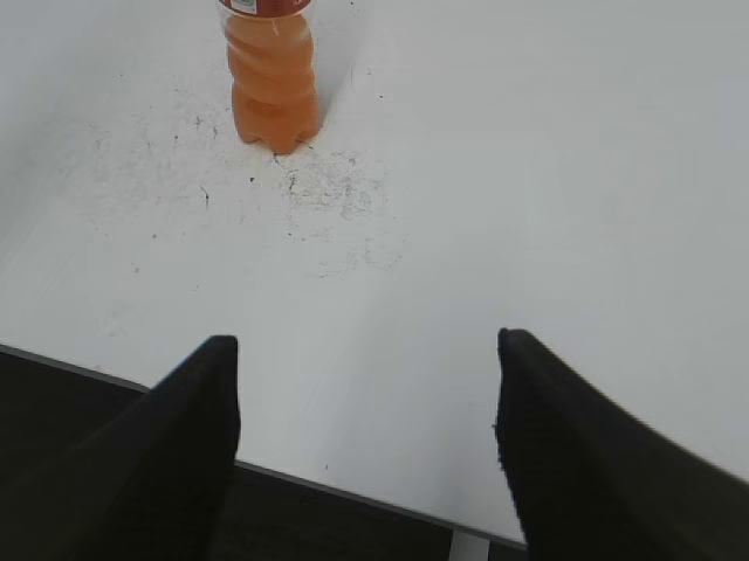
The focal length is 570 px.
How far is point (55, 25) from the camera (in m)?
0.485
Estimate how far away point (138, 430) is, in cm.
8.3
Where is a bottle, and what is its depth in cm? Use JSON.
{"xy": [274, 96], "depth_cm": 35.8}
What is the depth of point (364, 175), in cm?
42.2
